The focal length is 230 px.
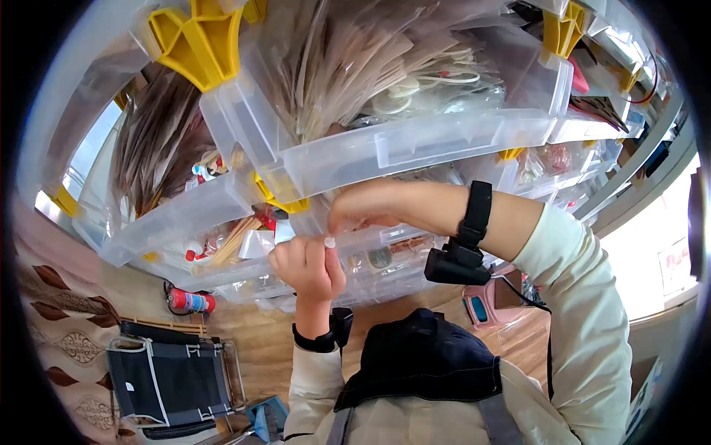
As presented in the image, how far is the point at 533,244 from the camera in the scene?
6.48 inches

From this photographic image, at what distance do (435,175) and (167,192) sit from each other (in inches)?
16.72

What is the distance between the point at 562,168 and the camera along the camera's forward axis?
308mm

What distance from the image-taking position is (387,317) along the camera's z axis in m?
1.352

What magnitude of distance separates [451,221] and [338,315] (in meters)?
0.238

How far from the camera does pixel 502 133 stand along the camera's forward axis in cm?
16.0

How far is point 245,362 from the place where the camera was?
1166 millimetres

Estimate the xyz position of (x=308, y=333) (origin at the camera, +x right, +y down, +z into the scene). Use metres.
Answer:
(-0.073, 0.156, 0.295)

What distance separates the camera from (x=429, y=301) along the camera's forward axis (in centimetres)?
127.0

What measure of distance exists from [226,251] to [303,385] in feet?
0.818

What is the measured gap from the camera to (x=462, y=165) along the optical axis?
1.227 feet

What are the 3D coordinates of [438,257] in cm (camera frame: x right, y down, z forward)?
(7.8, 3.3, 21.5)

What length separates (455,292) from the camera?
122.8 cm

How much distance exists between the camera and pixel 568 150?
0.272m

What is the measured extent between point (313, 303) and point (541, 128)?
0.330 meters

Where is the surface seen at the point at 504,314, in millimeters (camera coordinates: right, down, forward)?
(775, 480, 968)
